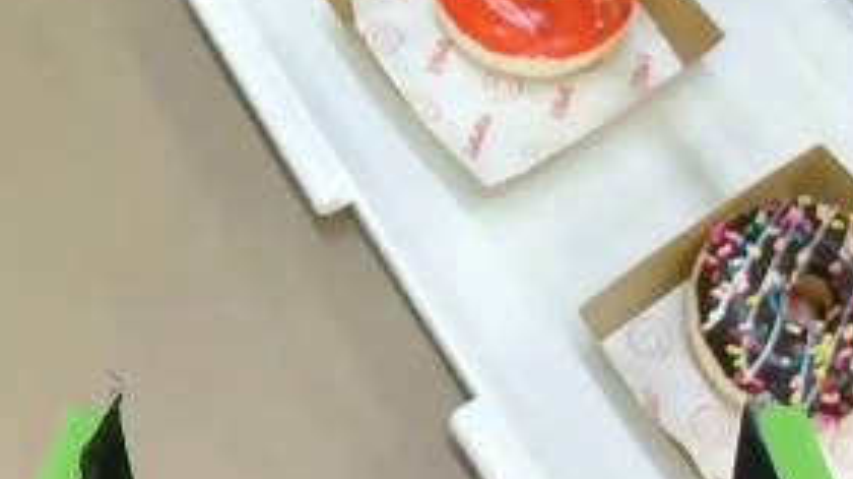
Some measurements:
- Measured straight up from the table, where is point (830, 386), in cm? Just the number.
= 3.8
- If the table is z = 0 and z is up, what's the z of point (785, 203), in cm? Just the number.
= 4.4
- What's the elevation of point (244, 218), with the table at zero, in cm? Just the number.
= 0.0
